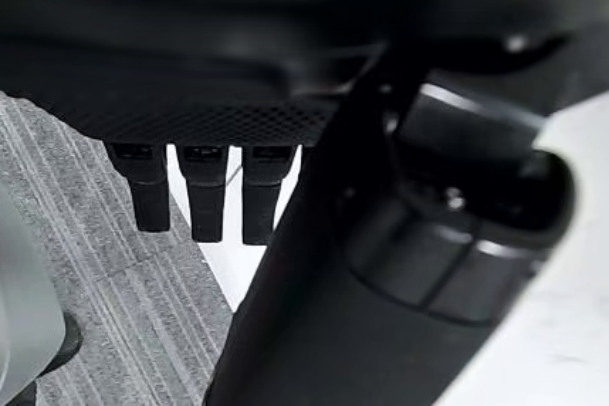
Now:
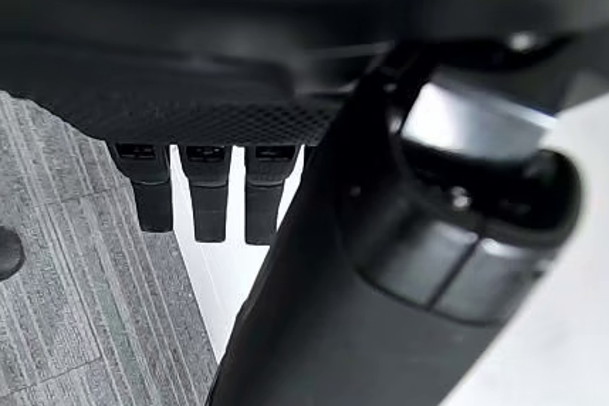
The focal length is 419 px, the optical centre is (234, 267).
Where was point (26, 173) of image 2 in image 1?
[72, 255]
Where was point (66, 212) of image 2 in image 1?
[113, 285]
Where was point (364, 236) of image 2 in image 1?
on the gripper
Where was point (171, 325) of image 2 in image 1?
hidden
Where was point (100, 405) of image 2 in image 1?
out of view
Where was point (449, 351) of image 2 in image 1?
on the gripper
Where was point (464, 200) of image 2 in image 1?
on the gripper
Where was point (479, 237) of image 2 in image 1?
on the gripper
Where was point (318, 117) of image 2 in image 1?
on the gripper
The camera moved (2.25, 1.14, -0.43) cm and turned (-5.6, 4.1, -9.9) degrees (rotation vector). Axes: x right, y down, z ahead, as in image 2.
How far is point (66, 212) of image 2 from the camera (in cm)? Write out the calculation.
Match in image 1: (113, 285)
Lens distortion: small
With the camera's turn undone = (113, 285) rotated by (5.6, -4.1, 9.9) degrees = (82, 220)
Shift in x = 82 - 66 = 16 px
Pixels from centre = 82 - 234 = -152 px
Depth = (focal length * move right - pixels from centre * move ahead) / shift = (419 * 2.25 - (-152) * (-0.43)) / 16 = (942.75 - 65.36) / 16 = 877.39 / 16 = 54.8 cm
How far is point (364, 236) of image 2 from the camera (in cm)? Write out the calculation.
Match in image 1: it moves with the camera, so can't triangulate
Depth by eye ≈ 4.4 cm
